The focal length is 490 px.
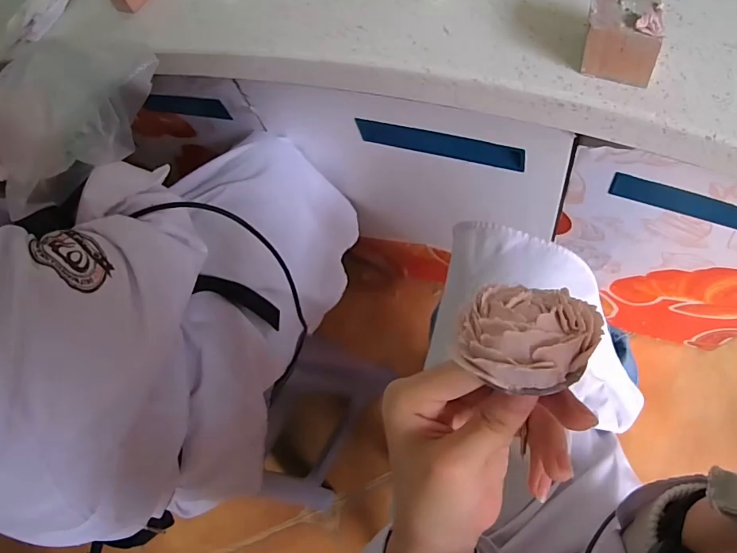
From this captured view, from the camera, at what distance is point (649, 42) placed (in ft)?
0.809

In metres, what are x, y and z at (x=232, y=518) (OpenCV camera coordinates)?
(-0.334, 0.548, 1.000)

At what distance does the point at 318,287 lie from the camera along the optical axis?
0.681 m

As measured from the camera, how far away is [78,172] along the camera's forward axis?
34.4 centimetres

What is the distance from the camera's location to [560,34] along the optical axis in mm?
314

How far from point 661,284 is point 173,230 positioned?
717 mm

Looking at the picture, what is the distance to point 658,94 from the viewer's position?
0.280 meters

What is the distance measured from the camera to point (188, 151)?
0.855 meters

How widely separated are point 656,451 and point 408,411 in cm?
95.6

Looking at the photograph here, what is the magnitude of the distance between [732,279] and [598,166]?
33.9 centimetres

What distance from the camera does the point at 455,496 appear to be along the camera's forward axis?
0.664ft

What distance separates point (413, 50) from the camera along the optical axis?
1.117 feet

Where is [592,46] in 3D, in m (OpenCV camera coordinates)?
(0.143, -0.154, 0.273)

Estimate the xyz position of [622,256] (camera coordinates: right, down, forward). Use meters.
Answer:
(0.382, -0.030, 0.668)

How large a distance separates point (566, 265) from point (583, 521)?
0.811ft

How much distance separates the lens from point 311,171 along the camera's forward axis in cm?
72.4
